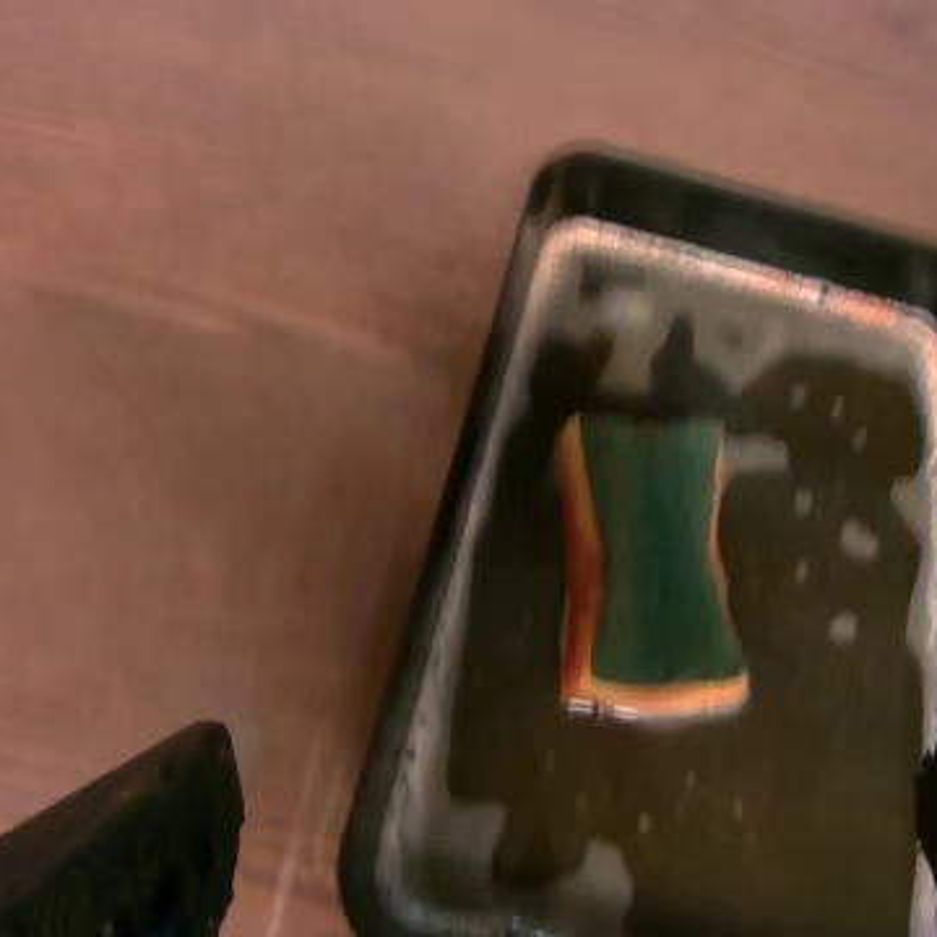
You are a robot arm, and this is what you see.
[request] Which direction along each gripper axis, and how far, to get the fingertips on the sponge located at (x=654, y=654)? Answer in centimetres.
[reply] right by 2.2 centimeters, then down by 8.9 centimeters, then forward by 13.3 centimeters
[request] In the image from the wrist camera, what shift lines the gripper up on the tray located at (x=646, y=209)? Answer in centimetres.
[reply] right by 2.5 centimeters, then up by 1.8 centimeters
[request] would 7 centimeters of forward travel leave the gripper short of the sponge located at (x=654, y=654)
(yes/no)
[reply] yes
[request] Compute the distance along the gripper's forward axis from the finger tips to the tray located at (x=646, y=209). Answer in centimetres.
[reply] roughly 27.1 centimeters
